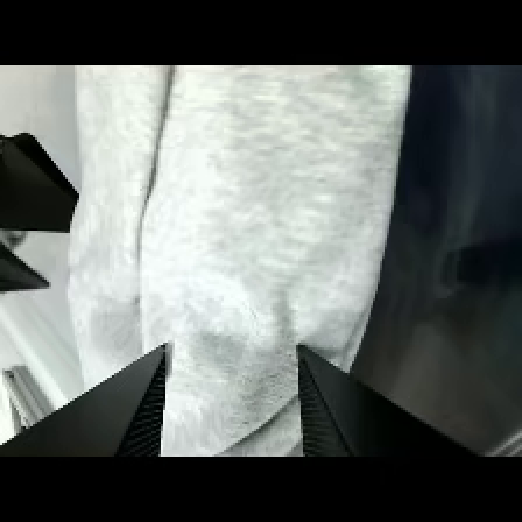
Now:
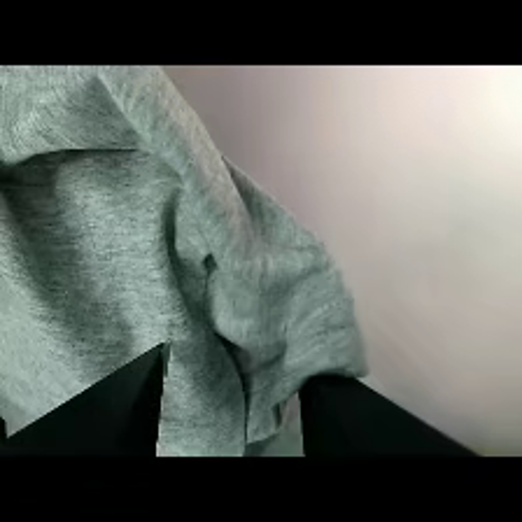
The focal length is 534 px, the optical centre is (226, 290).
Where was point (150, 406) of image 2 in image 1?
on the gripper
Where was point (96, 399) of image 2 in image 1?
on the gripper
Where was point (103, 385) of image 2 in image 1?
on the gripper
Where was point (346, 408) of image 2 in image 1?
on the gripper
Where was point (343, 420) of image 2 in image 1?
on the gripper
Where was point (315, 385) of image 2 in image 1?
on the gripper
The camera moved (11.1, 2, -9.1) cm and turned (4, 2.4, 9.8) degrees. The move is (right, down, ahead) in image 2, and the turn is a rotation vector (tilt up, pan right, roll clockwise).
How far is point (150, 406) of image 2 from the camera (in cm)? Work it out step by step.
Same point in image 1: it moves with the camera, so can't triangulate
Depth by eye ≈ 14.2 cm
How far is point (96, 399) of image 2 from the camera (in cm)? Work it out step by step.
Same point in image 1: it moves with the camera, so can't triangulate
Depth by eye ≈ 12.3 cm
